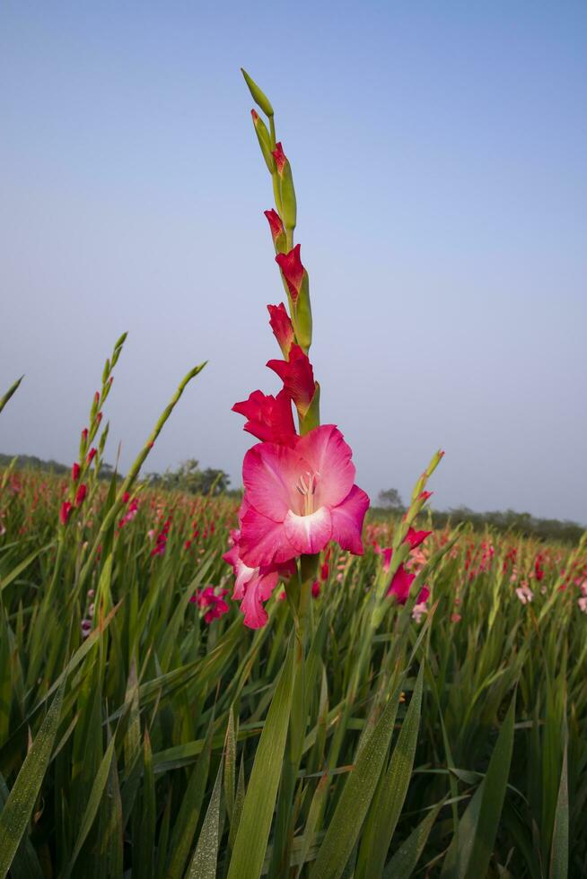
In camera coordinates, the pink gladiolus flower at (301, 498) has a depth of 0.685 m.
Measured end to end, the pink petal at (328, 464) is approximately 0.057 m.
The longest side of the green sheath on bud at (302, 315) is approximately 0.057 m.
Lengthwise, the gladiolus bud at (297, 293) comes in at around 0.072 m.
The real-world width of the pink gladiolus flower at (301, 498) is close to 0.109 m.
